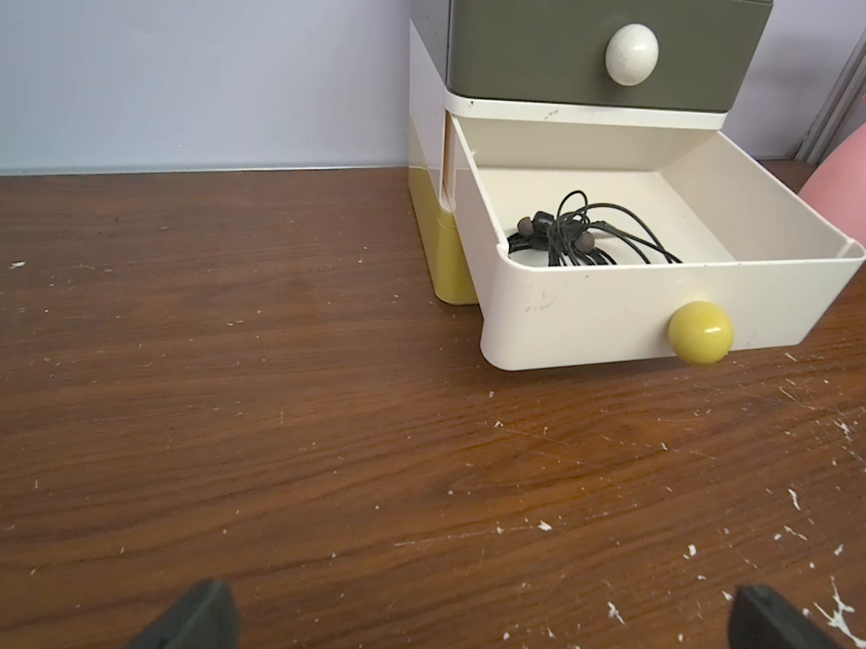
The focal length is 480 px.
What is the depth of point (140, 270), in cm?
36.0
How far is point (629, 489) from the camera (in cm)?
27.7
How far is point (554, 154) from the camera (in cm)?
35.8
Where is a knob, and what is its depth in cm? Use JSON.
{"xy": [631, 49], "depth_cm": 26.5}
